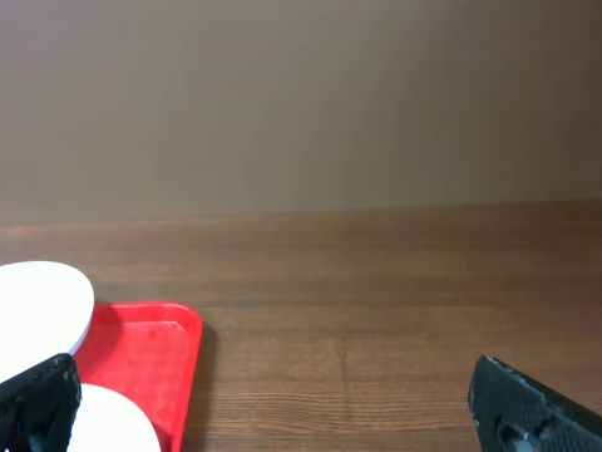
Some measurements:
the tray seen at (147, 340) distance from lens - 375 mm
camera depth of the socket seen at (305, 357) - socket not visible
